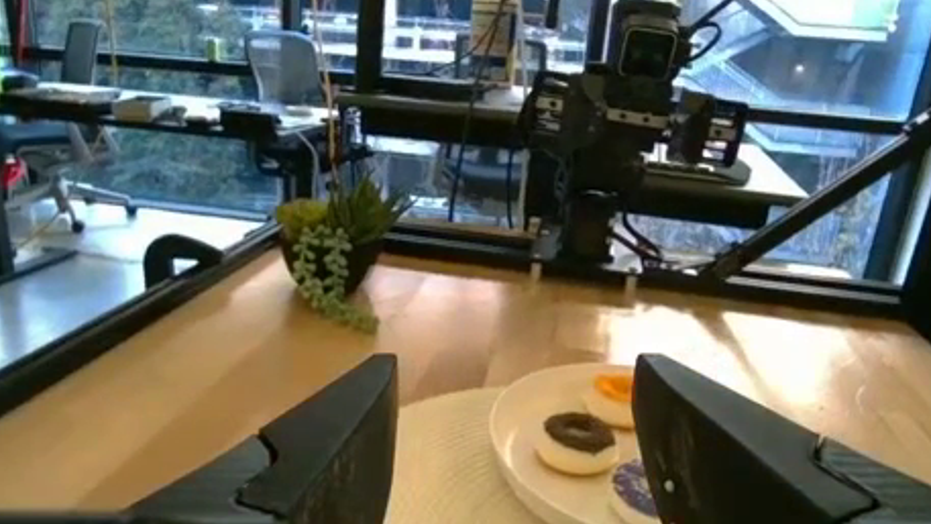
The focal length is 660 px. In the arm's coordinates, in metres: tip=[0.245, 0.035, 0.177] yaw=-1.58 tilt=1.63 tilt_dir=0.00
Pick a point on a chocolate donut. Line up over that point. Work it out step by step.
Chocolate donut: pixel (581, 433)
Spot straight below the gripper: below the image
Gap right in the image ≈ 0.079 m
Gap up in the image ≈ 0.266 m
Image right, in the arm's axes = (cos(yaw), sin(yaw)) = (cos(-1.58), sin(-1.58)) = (-0.009, -1.000)
Image up, in the arm's axes = (-sin(yaw), cos(yaw)) = (1.000, -0.009)
Move = gap right × image right + gap up × image up = 0.079 × (-0.009, -1.000) + 0.266 × (1.000, -0.009) = (0.265, -0.081) m
Goal = tip + move = (0.245, 0.035) + (0.265, -0.081) = (0.510, -0.046) m
Distance to move = √(0.265² + (-0.081)²) = 0.277 m
Lined up before the move (within 0.02 m)? 0.277 ≥ 0.02, so no
